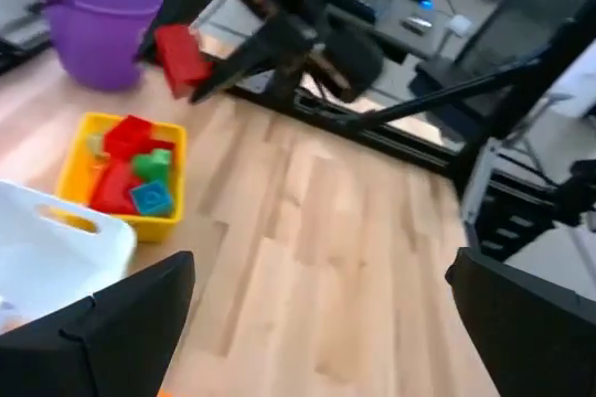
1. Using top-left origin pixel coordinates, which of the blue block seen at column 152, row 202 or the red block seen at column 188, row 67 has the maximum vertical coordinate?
the blue block
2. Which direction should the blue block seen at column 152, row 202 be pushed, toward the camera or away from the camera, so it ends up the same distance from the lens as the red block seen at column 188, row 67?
toward the camera
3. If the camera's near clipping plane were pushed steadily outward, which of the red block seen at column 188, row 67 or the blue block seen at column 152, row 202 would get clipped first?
the red block
